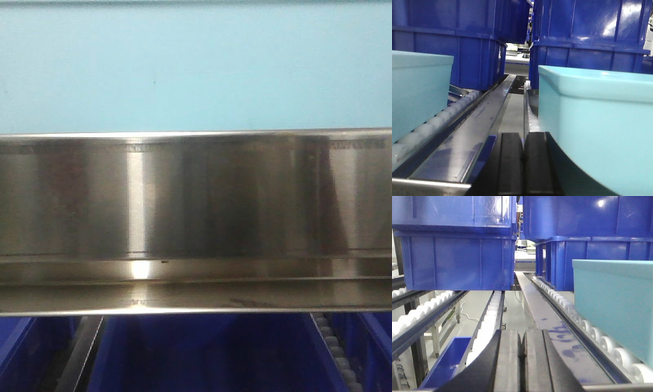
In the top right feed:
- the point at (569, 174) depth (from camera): 7.8 cm
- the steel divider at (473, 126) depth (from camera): 35.1 cm
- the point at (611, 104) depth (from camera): 18.1 cm
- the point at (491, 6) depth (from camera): 56.8 cm
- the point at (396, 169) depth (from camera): 21.8 cm
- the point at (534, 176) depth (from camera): 7.7 cm
